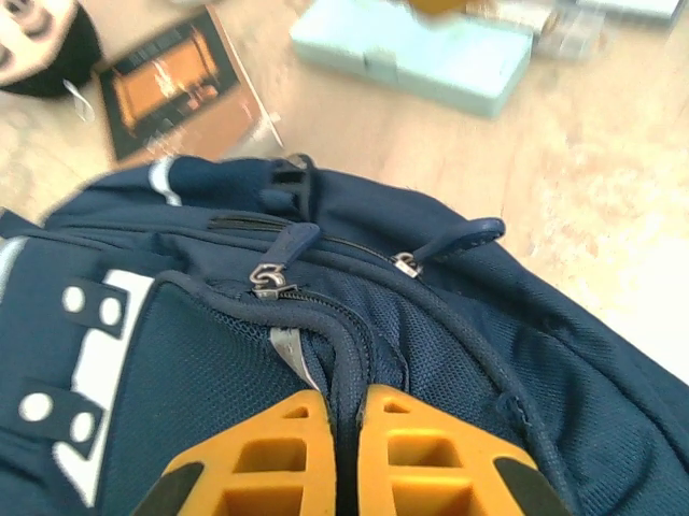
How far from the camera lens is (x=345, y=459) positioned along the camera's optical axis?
7.5 centimetres

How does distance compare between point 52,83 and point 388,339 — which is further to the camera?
point 52,83

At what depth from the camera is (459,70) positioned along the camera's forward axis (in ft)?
1.025

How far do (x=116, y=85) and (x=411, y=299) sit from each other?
0.430 meters

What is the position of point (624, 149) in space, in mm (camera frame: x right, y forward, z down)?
(191, 280, -73)

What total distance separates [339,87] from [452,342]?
0.996 feet

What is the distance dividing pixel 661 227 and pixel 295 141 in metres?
0.266

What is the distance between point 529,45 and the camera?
0.308m

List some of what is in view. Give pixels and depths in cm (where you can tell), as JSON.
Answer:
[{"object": "backpack", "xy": [163, 367]}, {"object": "table", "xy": [603, 194], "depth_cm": 27.2}]

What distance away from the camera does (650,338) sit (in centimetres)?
23.3

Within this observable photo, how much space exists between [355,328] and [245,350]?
0.034 metres

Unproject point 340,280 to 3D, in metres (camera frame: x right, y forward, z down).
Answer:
(0.000, 0.138, 0.007)

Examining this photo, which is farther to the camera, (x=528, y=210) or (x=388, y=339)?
(x=528, y=210)

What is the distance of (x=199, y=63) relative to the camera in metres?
0.397

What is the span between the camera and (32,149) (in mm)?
439

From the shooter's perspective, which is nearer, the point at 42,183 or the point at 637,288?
the point at 637,288

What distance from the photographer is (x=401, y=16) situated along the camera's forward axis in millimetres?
347

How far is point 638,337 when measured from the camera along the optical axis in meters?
0.235
